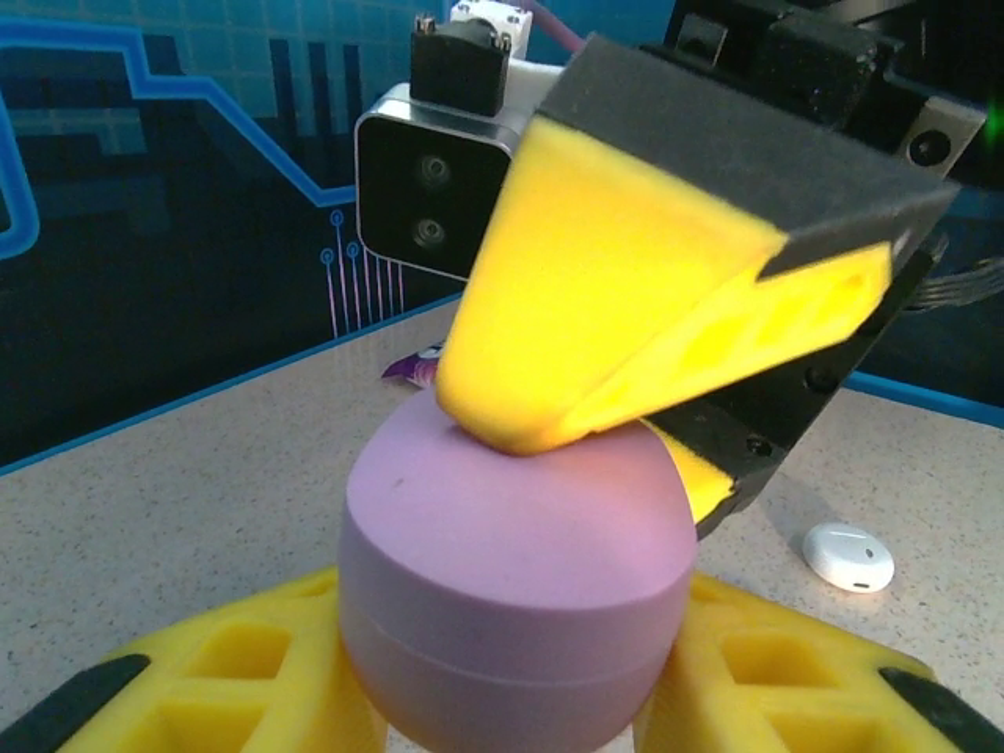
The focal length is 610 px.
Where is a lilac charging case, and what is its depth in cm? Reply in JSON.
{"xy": [518, 567], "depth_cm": 5.5}
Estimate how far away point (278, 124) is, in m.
0.579
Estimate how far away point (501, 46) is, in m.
0.148
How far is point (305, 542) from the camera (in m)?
0.384
